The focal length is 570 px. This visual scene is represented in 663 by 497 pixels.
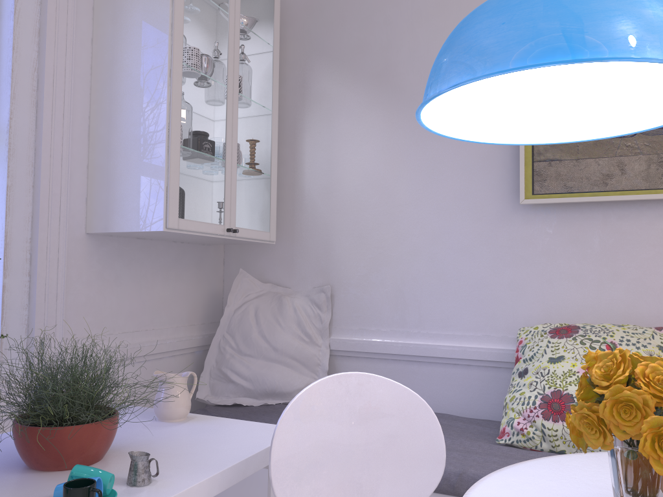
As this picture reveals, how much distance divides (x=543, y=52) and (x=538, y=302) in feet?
5.64

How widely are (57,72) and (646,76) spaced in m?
1.94

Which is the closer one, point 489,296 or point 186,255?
point 489,296

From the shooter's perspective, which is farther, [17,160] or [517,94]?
[17,160]

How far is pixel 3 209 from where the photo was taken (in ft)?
6.53

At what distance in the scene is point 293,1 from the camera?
119 inches

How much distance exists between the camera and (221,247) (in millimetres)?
3089

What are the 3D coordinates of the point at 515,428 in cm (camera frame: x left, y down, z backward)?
(-64, 63, -201)

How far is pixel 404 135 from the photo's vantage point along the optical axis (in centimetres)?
273

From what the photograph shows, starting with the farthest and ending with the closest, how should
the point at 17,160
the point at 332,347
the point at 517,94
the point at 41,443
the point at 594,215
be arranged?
the point at 332,347
the point at 594,215
the point at 17,160
the point at 517,94
the point at 41,443

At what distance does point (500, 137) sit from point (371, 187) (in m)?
1.38

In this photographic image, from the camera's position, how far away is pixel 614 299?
2.33 meters

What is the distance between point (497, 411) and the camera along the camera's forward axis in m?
2.50

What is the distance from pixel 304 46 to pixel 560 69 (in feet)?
6.11

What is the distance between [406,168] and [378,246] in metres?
0.39

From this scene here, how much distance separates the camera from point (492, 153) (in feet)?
8.40

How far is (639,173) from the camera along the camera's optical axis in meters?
2.26

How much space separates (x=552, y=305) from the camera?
7.96 feet

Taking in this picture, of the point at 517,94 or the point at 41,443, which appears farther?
the point at 517,94

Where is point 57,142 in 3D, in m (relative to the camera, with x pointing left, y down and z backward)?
(1.02, -0.40, -2.13)

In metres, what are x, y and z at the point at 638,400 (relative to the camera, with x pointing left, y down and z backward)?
(-0.44, 0.22, -0.83)

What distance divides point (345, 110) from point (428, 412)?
72.0 inches

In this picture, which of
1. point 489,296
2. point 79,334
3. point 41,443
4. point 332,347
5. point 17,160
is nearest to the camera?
point 41,443
